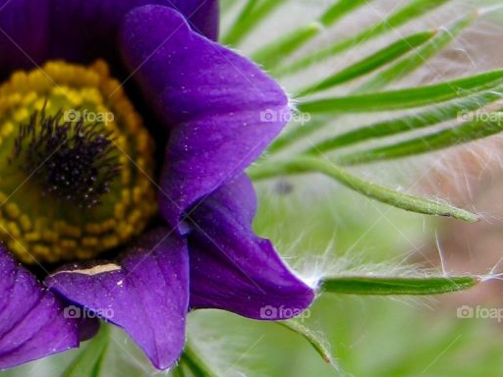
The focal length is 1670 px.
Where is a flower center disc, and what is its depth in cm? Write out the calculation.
Pixel: (60, 163)
Edge pixels: (39, 68), (80, 259)
Size in the image = √((80 - 39)² + (259 - 68)²) = 195 px
Physical size ≈ 1.9 cm
Distance = focal length × physical size / size in the image = 1670 × 1.9 / 195 = 16.3 cm
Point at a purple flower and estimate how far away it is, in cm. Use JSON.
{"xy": [71, 121], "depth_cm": 16.0}
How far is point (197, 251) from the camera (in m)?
0.149
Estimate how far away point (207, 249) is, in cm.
14.9
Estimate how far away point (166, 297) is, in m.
0.144
